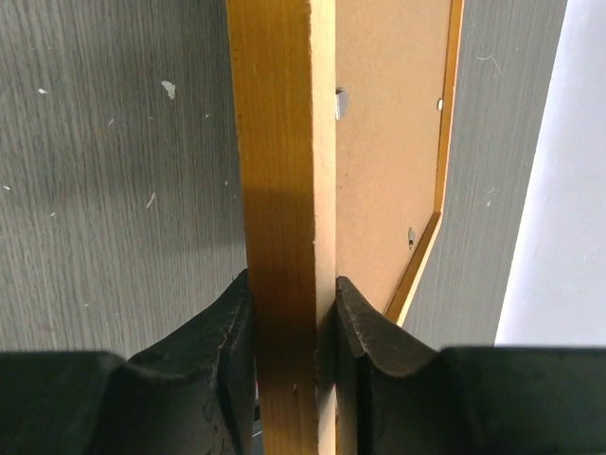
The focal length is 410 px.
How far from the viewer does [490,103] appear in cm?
45.3

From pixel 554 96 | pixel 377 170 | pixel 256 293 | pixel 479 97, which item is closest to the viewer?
pixel 256 293

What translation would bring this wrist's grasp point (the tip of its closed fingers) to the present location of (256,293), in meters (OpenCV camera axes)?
(-0.010, -0.002, -0.038)

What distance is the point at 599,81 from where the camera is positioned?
51.3cm

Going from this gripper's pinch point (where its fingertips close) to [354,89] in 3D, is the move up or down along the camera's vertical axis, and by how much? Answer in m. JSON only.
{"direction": "up", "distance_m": 0.075}

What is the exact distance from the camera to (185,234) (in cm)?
26.2

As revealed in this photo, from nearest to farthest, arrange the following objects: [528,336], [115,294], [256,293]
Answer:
[256,293] < [115,294] < [528,336]

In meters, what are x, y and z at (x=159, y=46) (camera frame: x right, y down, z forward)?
(-0.078, -0.098, 0.223)

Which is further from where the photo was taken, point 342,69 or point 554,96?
point 554,96

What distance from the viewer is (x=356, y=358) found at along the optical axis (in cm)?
7.4

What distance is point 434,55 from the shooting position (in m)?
0.31

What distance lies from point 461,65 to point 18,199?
1.260 feet

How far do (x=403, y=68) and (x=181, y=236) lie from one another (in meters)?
0.17

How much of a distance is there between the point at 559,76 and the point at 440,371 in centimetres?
63.4

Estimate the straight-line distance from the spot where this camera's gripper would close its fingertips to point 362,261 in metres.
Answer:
0.05

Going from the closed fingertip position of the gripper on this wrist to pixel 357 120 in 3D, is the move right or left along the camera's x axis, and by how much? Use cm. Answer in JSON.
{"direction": "right", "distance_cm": 2.5}

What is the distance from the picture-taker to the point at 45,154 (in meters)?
0.20

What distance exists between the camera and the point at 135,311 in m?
0.26

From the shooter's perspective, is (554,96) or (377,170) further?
(554,96)

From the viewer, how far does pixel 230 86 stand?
255 millimetres

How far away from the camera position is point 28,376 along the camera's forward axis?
3.3 cm

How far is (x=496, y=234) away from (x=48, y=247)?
0.52m

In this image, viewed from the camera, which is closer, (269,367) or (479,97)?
(269,367)

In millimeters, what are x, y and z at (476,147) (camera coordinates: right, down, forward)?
(195, -90, 459)

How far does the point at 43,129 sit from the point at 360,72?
154mm

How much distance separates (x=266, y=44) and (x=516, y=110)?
496 mm

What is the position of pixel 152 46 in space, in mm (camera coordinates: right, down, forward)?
(-81, -97, 220)
